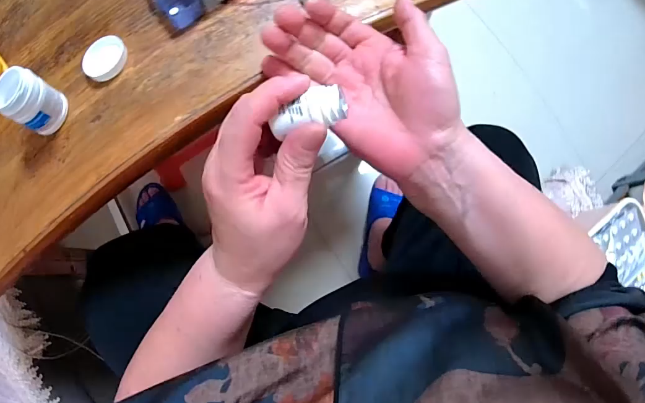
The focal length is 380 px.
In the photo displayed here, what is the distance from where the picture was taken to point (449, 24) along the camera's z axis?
1017mm

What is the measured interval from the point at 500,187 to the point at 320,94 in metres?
0.137

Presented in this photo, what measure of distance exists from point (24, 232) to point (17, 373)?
0.479 metres

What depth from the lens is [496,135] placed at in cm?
51.5

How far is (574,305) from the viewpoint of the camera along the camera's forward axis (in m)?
0.247

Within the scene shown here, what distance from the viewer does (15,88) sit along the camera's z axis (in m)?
0.205

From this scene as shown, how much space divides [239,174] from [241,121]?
0.031 m

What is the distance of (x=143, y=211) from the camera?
82.9 centimetres

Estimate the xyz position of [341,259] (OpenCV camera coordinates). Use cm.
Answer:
(4.6, 13.6, 89.3)

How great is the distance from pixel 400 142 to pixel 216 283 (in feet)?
0.517

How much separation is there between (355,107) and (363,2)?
10.7cm

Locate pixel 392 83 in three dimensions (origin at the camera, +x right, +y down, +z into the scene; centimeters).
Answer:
(4.6, -7.9, 24.3)

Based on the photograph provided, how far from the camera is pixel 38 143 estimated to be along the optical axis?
10.41 inches

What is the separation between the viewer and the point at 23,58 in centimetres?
28.0

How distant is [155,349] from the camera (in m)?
0.279

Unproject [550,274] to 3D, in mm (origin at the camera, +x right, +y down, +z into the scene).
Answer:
(180, 54, 258)

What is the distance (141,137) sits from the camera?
0.268m

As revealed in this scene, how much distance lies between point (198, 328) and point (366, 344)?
0.124 m
